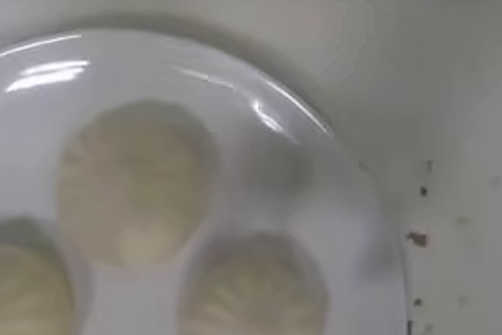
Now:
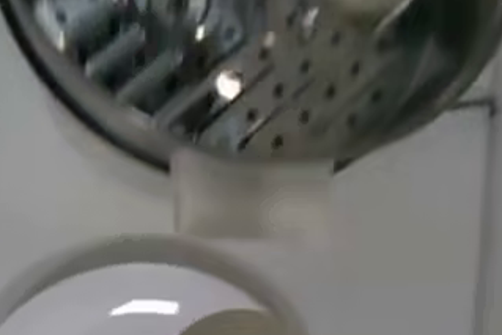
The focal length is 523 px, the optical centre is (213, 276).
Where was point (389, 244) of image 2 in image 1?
out of view
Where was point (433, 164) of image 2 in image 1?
out of view
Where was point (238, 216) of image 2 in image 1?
out of view
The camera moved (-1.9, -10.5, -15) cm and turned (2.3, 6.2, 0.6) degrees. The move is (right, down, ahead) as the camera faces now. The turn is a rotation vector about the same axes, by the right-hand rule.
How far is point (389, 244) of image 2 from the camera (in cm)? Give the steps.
Match in image 1: out of view, so can't triangulate
Estimated depth ≈ 48.2 cm
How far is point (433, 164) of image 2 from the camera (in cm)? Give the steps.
Match in image 1: out of view, so can't triangulate
Estimated depth ≈ 48.2 cm
